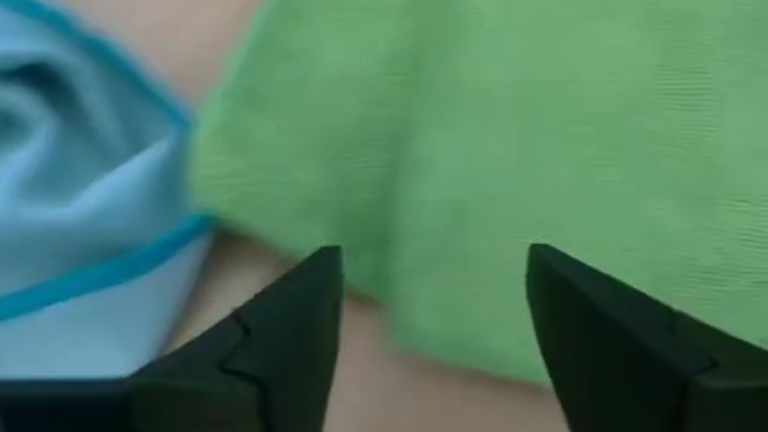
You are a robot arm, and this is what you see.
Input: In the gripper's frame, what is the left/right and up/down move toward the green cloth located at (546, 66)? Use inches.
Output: 1.8 inches to the right; 1.1 inches up
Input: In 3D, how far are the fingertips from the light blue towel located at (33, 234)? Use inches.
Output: 4.0 inches
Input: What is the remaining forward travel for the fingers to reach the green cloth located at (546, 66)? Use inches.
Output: 3.9 inches
